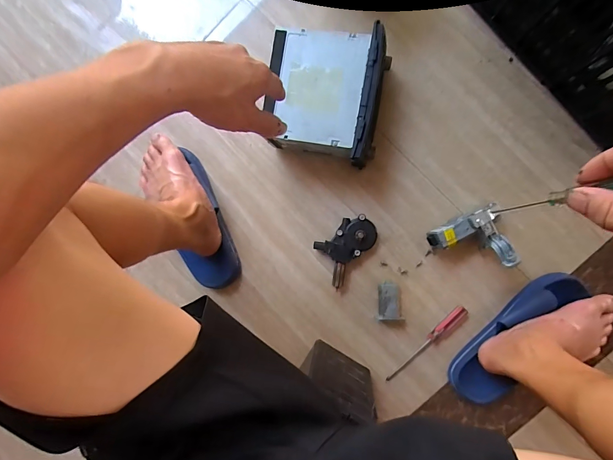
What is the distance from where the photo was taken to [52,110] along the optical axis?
0.644 ft

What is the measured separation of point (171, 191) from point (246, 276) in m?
0.215

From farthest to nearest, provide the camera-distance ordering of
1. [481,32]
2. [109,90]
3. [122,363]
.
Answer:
[481,32], [122,363], [109,90]

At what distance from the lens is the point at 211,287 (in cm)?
67.2

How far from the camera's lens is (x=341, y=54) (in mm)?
539

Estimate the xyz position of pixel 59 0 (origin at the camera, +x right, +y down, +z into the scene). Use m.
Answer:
(-0.481, -0.446, 0.675)

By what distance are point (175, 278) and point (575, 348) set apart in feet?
2.318

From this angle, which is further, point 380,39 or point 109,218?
point 380,39

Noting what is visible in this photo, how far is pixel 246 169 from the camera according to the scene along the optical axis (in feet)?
2.191

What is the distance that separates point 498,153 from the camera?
62.2 cm

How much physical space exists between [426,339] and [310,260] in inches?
10.38

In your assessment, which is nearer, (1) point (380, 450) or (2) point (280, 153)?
(1) point (380, 450)

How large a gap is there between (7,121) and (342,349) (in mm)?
615

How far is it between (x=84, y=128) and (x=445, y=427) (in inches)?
17.27

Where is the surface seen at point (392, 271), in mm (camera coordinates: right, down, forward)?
(163, 77, 652)

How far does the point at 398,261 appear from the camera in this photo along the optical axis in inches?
25.63

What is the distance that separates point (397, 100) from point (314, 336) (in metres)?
0.467

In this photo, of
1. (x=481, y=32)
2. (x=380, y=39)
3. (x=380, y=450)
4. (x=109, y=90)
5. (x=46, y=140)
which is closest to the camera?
(x=46, y=140)

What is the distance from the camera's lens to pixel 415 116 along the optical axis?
62.5 centimetres

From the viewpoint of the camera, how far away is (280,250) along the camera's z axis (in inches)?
26.70

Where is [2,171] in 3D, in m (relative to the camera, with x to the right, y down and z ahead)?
(-0.159, -0.031, 0.181)

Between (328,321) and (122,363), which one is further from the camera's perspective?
(328,321)

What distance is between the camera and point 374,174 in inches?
25.52
